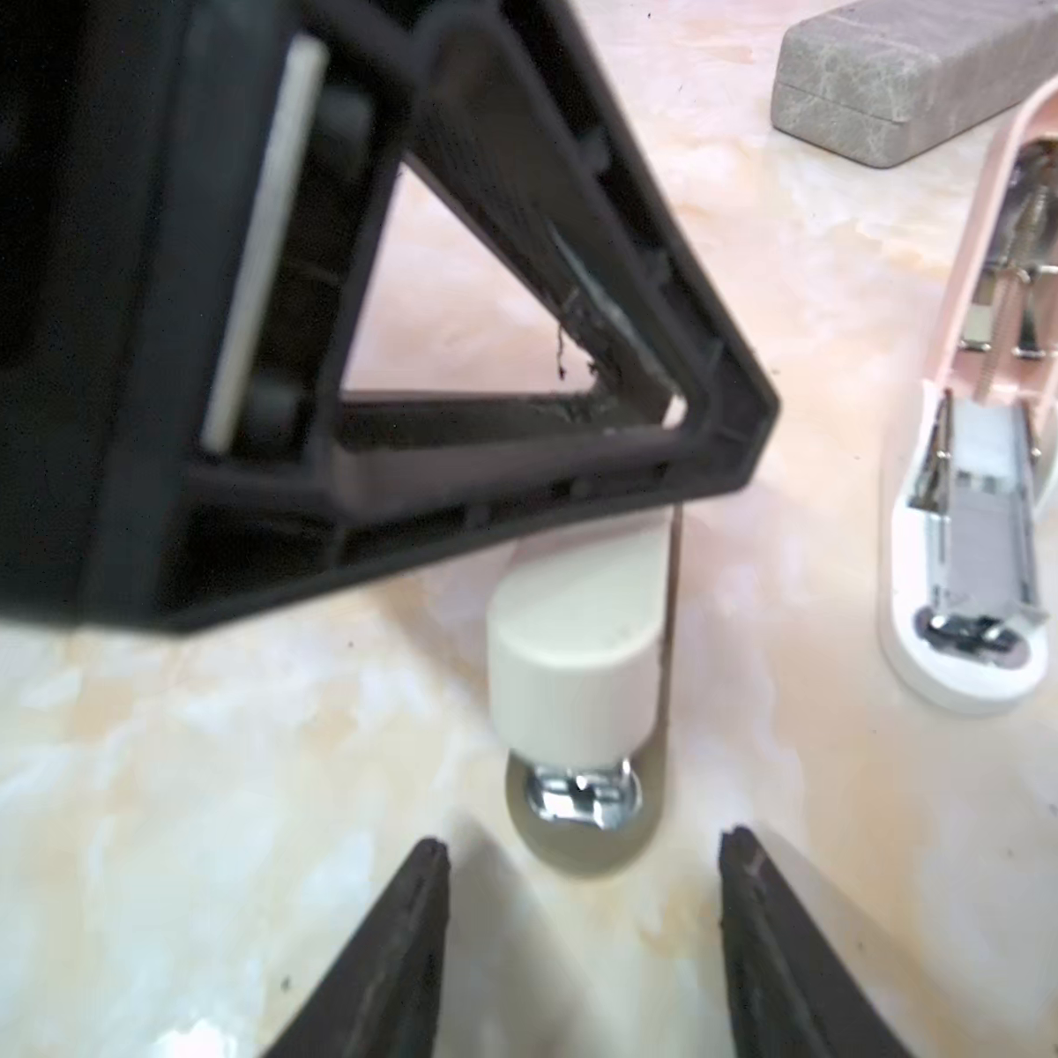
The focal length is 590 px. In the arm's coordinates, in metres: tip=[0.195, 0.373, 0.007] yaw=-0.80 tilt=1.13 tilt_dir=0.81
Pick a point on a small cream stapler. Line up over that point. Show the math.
Small cream stapler: pixel (571, 677)
Going straight down, the gripper lands at: (575, 877)
Error right in the picture ≈ 0.003 m
Error up in the picture ≈ 0.017 m
Picture right, in the arm's axes = (cos(yaw), sin(yaw)) = (cos(-0.80), sin(-0.80)) = (0.697, -0.717)
Picture up, in the arm's axes = (-sin(yaw), cos(yaw)) = (0.717, 0.697)
Move = error right × picture right + error up × picture up = 0.003 × (0.697, -0.717) + 0.017 × (0.717, 0.697) = (0.014, 0.010) m
Goal = tip + move = (0.195, 0.373) + (0.014, 0.010) = (0.209, 0.383) m
Distance to move = √(0.014² + 0.010²) = 0.017 m
Lined up before the move (within 0.02 m)? 0.017 < 0.02, so yes
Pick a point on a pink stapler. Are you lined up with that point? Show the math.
Pink stapler: pixel (992, 512)
Going straight down, the gripper lands at: (575, 877)
Error right in the picture ≈ 0.084 m
Error up in the picture ≈ 0.055 m
Picture right, in the arm's axes = (cos(yaw), sin(yaw)) = (cos(-0.80), sin(-0.80)) = (0.697, -0.717)
Picture up, in the arm's axes = (-sin(yaw), cos(yaw)) = (0.717, 0.697)
Move = error right × picture right + error up × picture up = 0.084 × (0.697, -0.717) + 0.055 × (0.717, 0.697) = (0.098, -0.022) m
Goal = tip + move = (0.195, 0.373) + (0.098, -0.022) = (0.293, 0.351) m
Distance to move = √(0.098² + (-0.022)²) = 0.100 m
Lined up (within 0.02 m)? 0.100 ≥ 0.02, so no
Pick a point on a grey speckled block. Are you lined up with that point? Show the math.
Grey speckled block: pixel (928, 64)
Going straight down, the gripper lands at: (575, 877)
Error right in the picture ≈ 0.132 m
Error up in the picture ≈ 0.235 m
Picture right, in the arm's axes = (cos(yaw), sin(yaw)) = (cos(-0.80), sin(-0.80)) = (0.697, -0.717)
Picture up, in the arm's axes = (-sin(yaw), cos(yaw)) = (0.717, 0.697)
Move = error right × picture right + error up × picture up = 0.132 × (0.697, -0.717) + 0.235 × (0.717, 0.697) = (0.260, 0.069) m
Goal = tip + move = (0.195, 0.373) + (0.260, 0.069) = (0.455, 0.442) m
Distance to move = √(0.260² + 0.069²) = 0.269 m
Lined up (within 0.02 m)? 0.269 ≥ 0.02, so no
